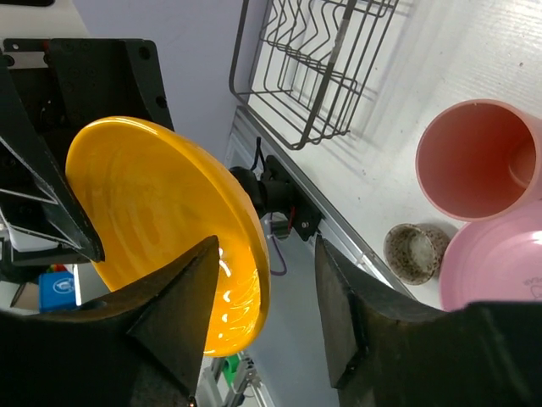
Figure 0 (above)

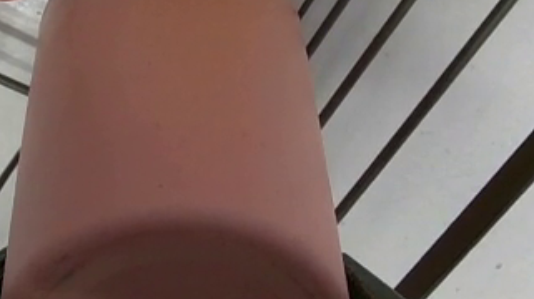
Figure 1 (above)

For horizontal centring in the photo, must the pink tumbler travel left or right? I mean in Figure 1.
Right.
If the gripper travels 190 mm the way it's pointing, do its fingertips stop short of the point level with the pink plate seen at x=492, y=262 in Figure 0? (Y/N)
N.
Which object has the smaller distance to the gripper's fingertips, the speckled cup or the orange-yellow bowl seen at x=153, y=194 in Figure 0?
The orange-yellow bowl.
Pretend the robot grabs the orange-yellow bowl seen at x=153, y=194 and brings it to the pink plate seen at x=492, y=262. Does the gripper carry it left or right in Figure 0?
Right.
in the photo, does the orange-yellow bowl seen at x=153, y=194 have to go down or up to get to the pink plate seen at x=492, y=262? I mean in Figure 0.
Down.
